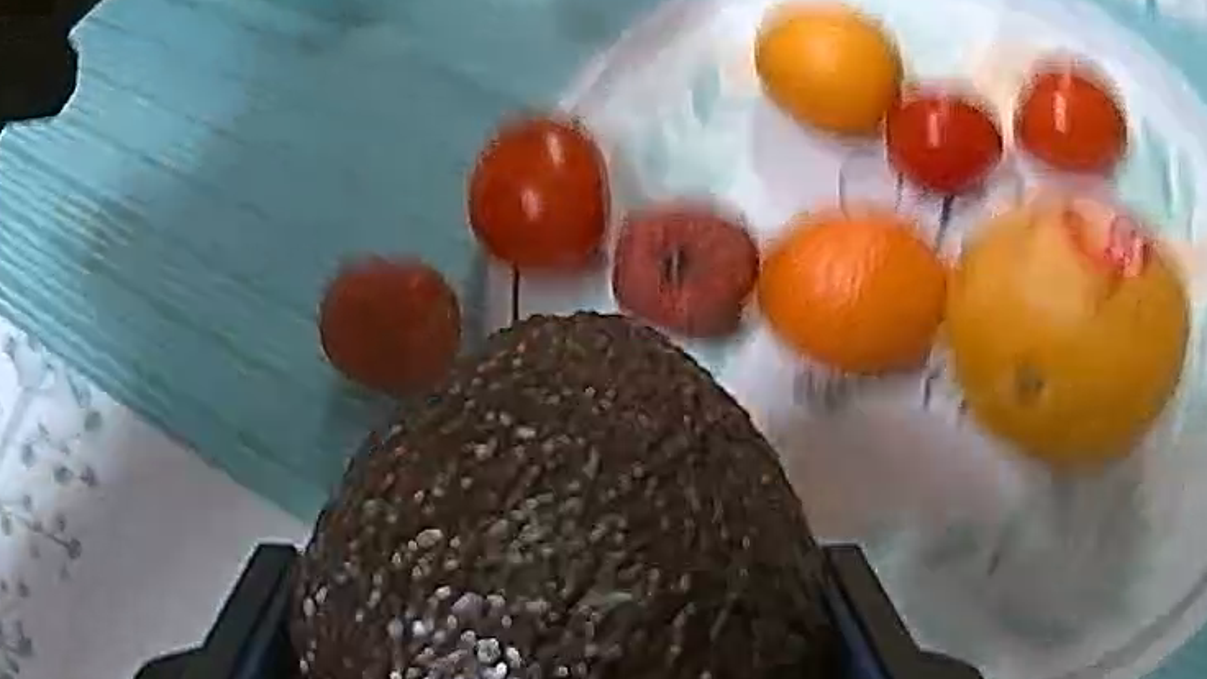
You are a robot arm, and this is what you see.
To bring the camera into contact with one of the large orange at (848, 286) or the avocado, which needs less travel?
The avocado.
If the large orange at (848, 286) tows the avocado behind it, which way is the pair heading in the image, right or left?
Right.
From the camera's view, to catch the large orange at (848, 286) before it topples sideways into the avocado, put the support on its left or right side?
Left.
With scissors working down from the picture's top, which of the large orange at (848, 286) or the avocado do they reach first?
The large orange.
